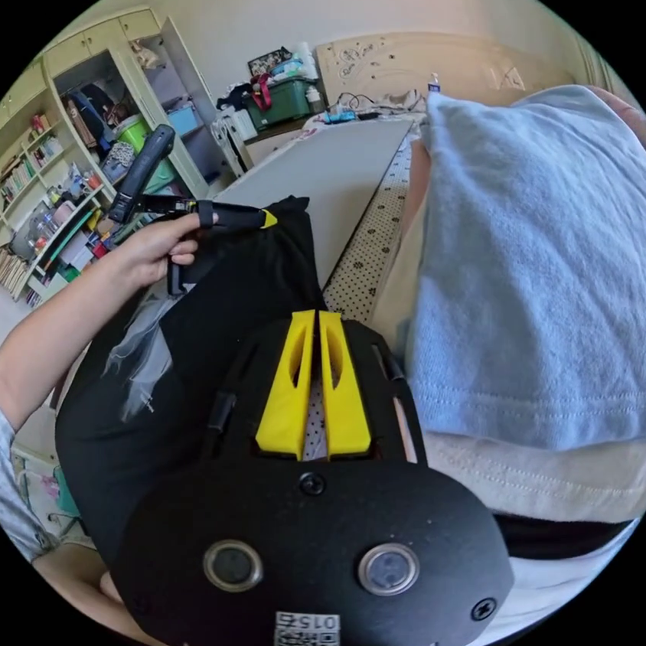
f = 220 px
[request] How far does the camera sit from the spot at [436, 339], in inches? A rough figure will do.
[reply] 5 inches
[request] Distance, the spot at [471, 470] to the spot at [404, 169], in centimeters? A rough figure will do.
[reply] 70 centimeters
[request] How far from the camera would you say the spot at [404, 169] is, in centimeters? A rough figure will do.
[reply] 51 centimeters
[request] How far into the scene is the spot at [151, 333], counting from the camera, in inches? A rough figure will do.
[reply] 16 inches
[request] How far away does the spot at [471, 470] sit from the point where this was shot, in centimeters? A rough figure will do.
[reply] 11 centimeters
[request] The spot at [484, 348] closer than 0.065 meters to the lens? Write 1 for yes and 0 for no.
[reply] 0
